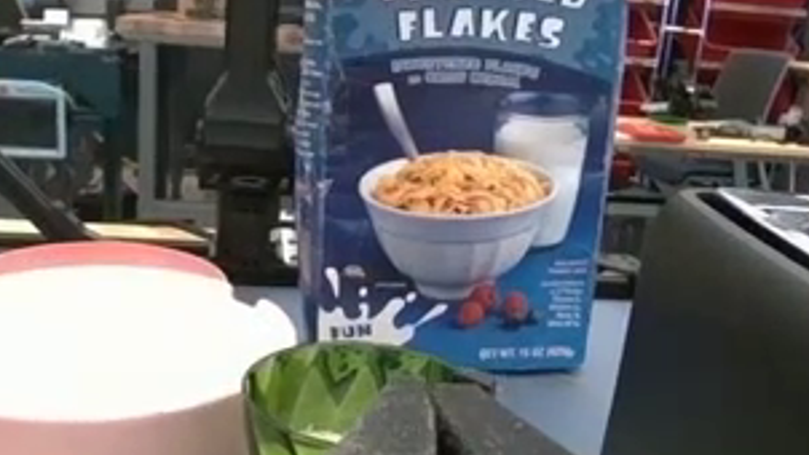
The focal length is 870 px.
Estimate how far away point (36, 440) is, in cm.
32.4
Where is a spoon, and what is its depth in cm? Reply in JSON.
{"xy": [384, 89], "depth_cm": 51.9}
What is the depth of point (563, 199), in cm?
54.3
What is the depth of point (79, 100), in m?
2.482
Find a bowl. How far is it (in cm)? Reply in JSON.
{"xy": [451, 252], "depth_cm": 55.1}
